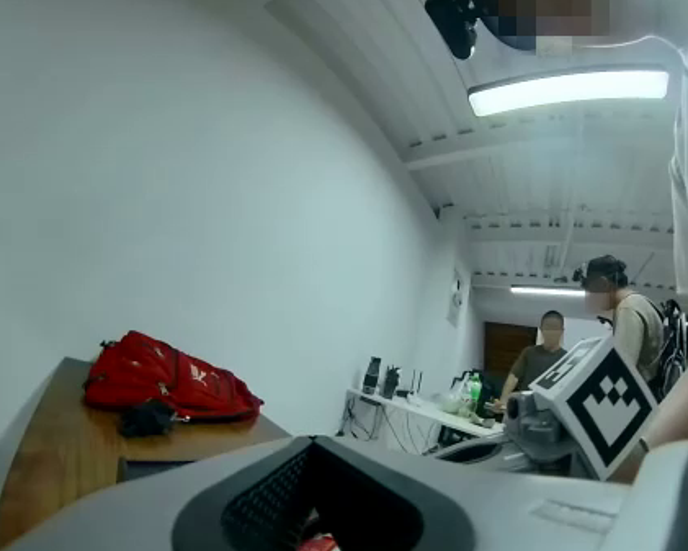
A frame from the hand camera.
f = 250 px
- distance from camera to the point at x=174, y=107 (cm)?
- 74.7 cm.
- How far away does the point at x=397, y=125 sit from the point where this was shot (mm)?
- 2042 mm.
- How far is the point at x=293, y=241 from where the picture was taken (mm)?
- 1195 mm.
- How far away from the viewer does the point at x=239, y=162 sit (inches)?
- 38.3 in.
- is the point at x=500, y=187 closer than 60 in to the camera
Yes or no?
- No.
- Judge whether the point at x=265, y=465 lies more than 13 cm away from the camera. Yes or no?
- No.
